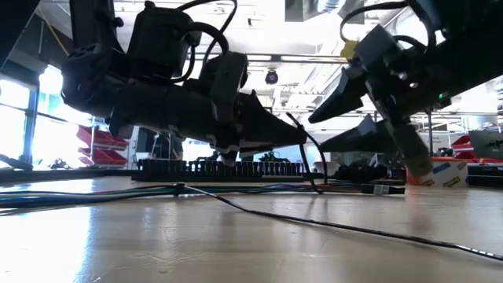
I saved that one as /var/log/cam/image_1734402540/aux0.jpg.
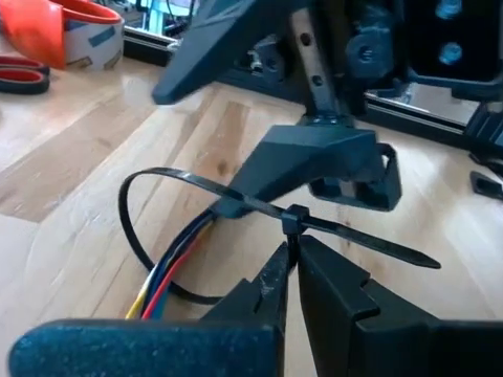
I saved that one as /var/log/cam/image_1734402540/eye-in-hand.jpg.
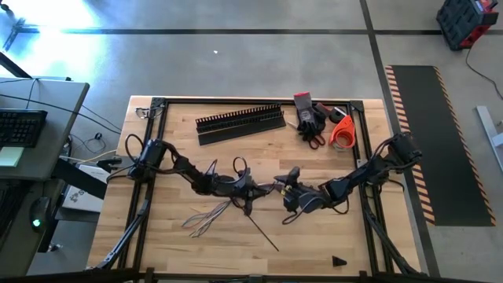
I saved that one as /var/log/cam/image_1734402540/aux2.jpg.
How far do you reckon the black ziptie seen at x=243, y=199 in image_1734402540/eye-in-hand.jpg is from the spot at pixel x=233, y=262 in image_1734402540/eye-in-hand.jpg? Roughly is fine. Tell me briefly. About 69 mm, straight-line.
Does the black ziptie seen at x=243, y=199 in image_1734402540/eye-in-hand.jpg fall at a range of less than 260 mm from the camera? Yes.
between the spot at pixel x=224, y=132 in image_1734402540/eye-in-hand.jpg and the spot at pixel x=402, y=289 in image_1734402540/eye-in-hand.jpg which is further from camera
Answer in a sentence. It would be the spot at pixel x=224, y=132 in image_1734402540/eye-in-hand.jpg.
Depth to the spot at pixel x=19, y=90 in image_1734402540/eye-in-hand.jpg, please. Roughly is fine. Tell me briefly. 289 mm from the camera.
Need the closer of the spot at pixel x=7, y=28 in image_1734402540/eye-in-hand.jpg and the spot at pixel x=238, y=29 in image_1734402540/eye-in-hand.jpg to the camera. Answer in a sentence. It looks like the spot at pixel x=238, y=29 in image_1734402540/eye-in-hand.jpg is nearer.
